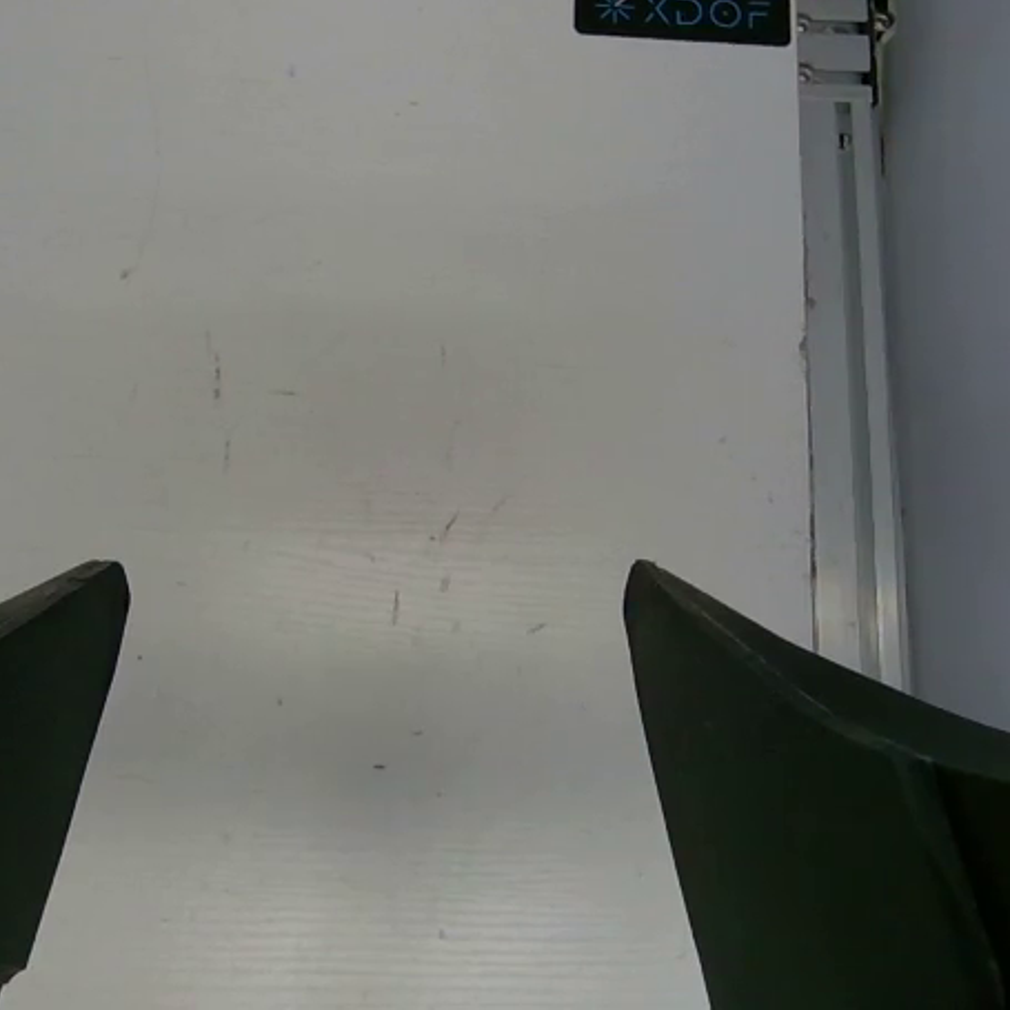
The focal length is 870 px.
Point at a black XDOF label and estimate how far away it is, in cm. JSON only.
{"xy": [726, 12], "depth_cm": 44.3}
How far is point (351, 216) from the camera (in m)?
0.421
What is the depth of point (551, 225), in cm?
42.2
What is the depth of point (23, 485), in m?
0.398
